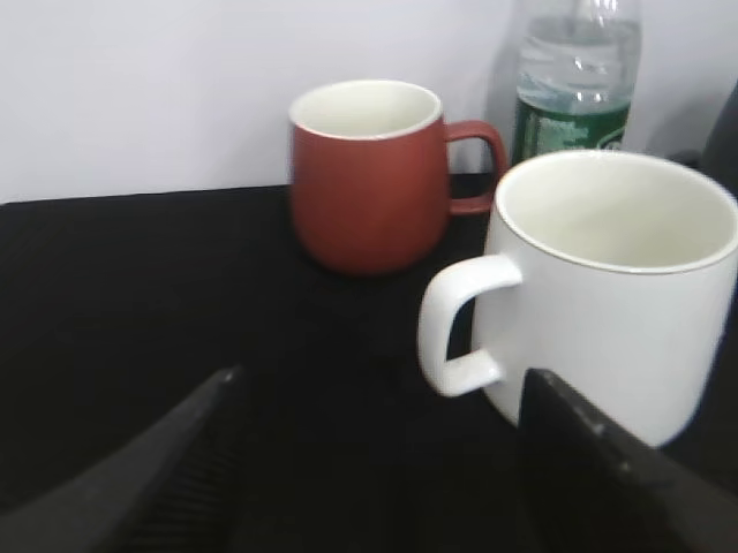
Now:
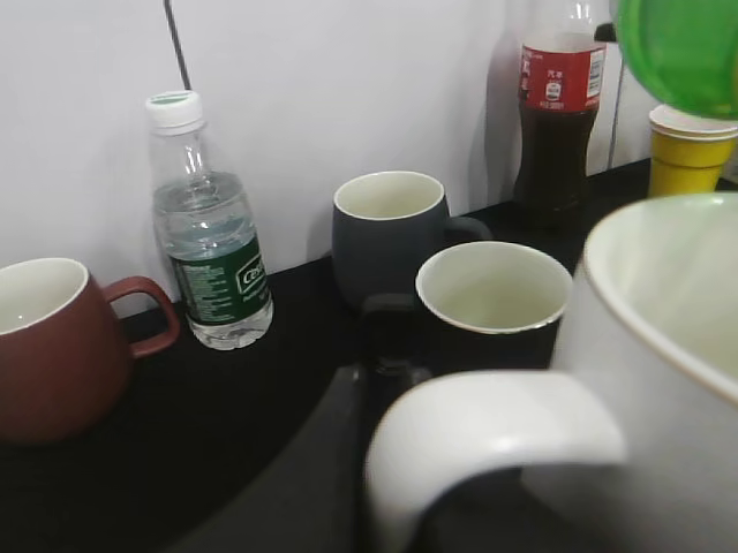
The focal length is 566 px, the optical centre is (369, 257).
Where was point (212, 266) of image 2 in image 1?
[577, 124]
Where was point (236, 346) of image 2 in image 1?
hidden
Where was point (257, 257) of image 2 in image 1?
[623, 129]
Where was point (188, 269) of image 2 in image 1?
[545, 122]
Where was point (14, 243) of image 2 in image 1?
[352, 64]
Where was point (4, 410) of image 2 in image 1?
[330, 227]
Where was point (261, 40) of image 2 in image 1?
out of view
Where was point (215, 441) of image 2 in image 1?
hidden
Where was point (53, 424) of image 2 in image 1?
[371, 257]
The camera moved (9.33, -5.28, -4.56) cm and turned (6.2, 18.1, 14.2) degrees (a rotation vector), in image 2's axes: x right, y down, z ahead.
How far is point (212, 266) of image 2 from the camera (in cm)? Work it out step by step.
Same point in image 1: (577, 124)
Lens distortion: small
With the camera's turn undone = (577, 124) rotated by (-6.2, -18.1, -14.2) degrees = (361, 170)
Parallax in x = 361 − 212 = 149 px
Pixels from centre = 361 − 369 = -8 px
Depth = (focal length × move right − pixels from centre × move ahead) / parallax = (566 × 9.33 − (-8) × (-4.56)) / 149 = (5280.78 − 36.48) / 149 = 5244.3 / 149 = 35.2 cm
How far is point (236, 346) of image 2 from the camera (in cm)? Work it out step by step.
Same point in image 1: hidden, so can't triangulate
Depth ≈ 38.8 cm
